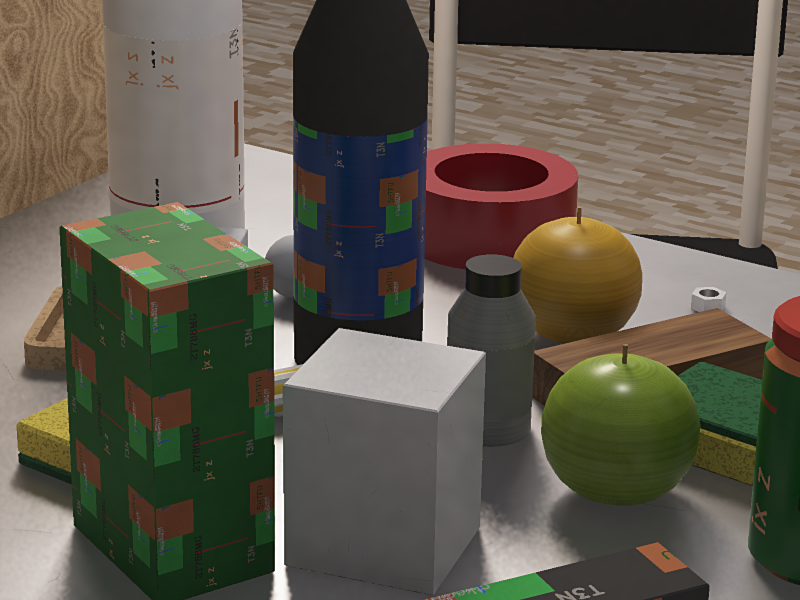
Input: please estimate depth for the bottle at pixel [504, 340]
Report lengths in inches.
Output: 46.1 inches.
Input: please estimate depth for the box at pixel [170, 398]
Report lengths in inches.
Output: 39.3 inches.
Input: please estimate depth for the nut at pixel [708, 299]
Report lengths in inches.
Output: 53.7 inches.
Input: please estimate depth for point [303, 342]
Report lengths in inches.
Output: 50.2 inches.
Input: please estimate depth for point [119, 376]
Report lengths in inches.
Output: 40.1 inches.
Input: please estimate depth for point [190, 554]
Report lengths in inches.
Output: 40.8 inches.
